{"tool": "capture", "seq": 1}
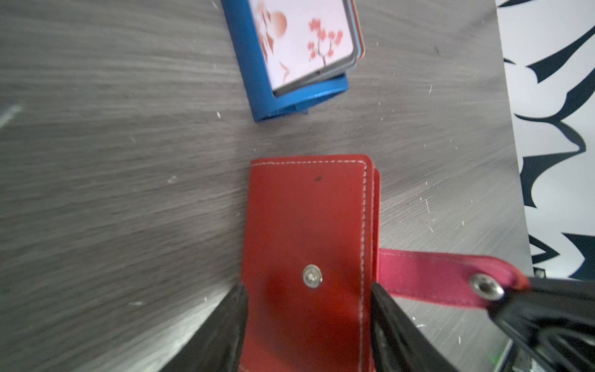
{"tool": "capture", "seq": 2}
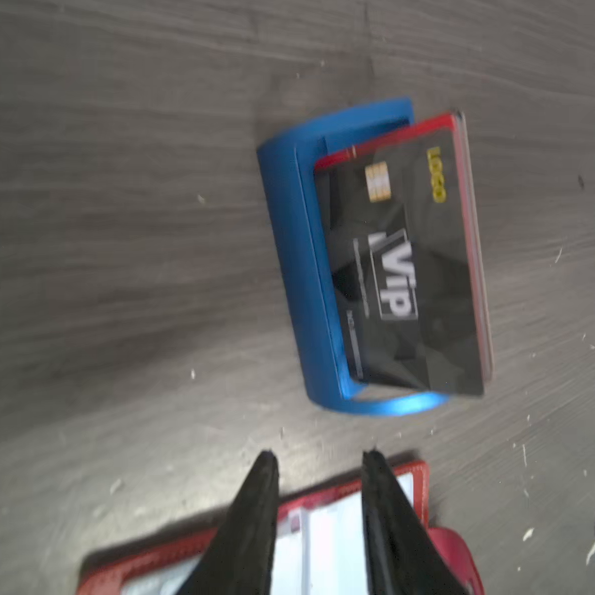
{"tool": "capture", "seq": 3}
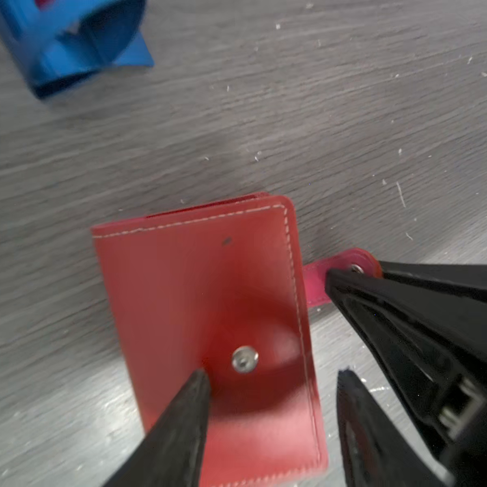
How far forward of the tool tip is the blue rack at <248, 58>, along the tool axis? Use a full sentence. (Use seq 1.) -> The blue rack at <248, 58> lies ahead of the gripper tips, along the gripper axis, by 79 mm.
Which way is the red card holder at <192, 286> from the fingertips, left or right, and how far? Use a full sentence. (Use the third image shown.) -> The lateral move that lines the hand up with the red card holder at <192, 286> is 23 mm left.
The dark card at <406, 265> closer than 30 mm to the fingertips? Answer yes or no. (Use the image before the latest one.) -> No.
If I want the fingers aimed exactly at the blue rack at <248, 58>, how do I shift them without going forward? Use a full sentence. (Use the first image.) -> Lining the jaws up with the blue rack at <248, 58> requires a translation of 30 mm left and 92 mm up.
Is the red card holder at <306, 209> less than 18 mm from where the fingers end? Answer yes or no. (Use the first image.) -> No.
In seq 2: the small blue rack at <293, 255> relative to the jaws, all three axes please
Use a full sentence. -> Measured from the fingertips in the gripper frame, the small blue rack at <293, 255> lies 6 mm left, 36 mm up and 66 mm forward.
